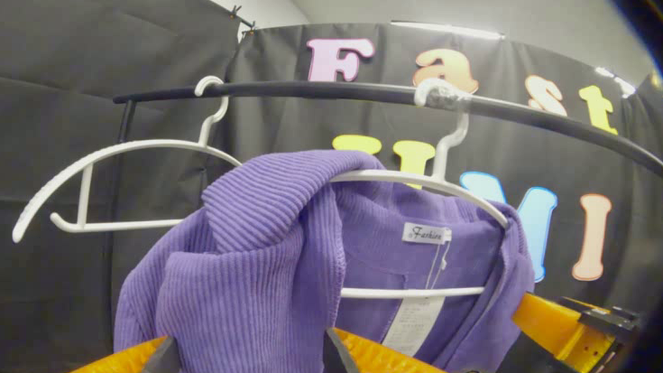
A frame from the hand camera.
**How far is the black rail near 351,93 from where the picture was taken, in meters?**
It's roughly 0.257 meters from the lens.

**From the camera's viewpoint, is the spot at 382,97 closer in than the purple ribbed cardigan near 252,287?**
No

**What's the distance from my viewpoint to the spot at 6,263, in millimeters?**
Estimated at 404 millimeters.

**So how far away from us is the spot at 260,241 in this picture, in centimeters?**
Looks like 12.6 centimeters.

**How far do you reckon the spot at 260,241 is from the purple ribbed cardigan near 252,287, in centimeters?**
Looks like 2.5 centimeters.

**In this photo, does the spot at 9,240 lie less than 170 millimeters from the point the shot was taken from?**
No

